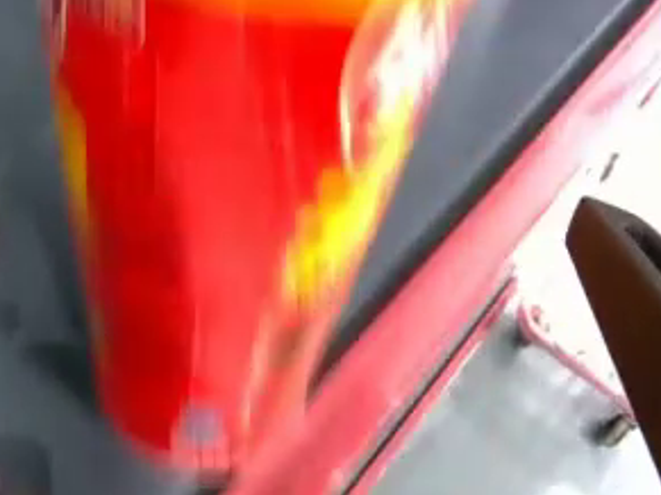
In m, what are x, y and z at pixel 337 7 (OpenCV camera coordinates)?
(0.001, -0.029, 0.091)

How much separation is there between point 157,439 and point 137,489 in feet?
0.063

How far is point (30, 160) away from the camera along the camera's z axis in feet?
0.888

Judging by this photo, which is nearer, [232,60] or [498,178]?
[232,60]

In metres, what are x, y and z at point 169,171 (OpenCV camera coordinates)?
(-0.026, -0.012, 0.117)

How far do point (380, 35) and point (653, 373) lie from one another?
6.1 cm

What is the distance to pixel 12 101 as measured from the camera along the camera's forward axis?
284 mm

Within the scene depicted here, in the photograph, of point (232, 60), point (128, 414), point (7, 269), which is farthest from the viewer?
point (7, 269)

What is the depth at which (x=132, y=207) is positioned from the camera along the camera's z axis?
5.04 inches

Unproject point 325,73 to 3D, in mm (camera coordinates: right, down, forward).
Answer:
(-1, -23, 100)

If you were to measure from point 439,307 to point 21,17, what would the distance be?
0.216 metres

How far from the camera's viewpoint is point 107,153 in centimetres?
12.0

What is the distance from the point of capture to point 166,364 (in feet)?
0.554

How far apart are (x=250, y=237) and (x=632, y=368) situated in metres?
0.063

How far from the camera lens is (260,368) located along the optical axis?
0.173 m

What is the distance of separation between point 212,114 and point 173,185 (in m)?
0.018

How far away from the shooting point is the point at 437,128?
1.032 feet

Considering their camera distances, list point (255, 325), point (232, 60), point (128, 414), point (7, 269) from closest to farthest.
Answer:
point (232, 60)
point (255, 325)
point (128, 414)
point (7, 269)

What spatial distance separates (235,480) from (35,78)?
18.2 centimetres

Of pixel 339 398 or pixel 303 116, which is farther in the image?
pixel 339 398

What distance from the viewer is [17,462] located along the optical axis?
20.9cm

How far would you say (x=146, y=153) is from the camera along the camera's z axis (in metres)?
0.115

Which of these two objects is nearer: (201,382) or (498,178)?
(201,382)
